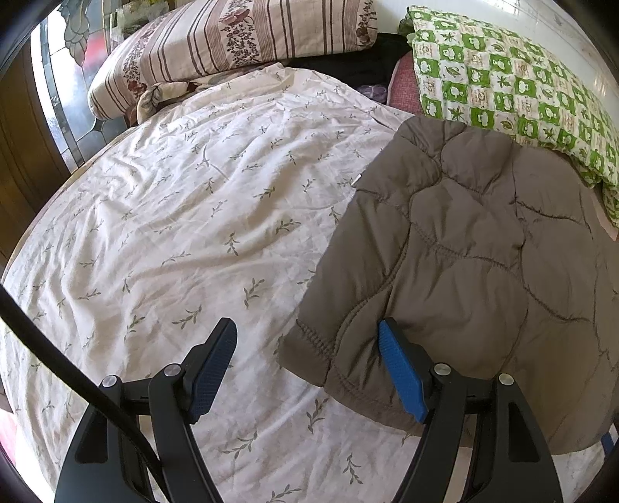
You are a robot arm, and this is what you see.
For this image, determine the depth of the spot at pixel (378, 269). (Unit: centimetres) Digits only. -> 12.5
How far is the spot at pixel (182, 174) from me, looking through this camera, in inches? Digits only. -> 10.2
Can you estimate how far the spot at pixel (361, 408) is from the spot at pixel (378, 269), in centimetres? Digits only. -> 8.1
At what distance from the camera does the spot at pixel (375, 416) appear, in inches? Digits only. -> 4.5
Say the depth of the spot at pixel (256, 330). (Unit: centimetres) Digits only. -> 16.6
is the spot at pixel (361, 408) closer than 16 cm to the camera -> yes
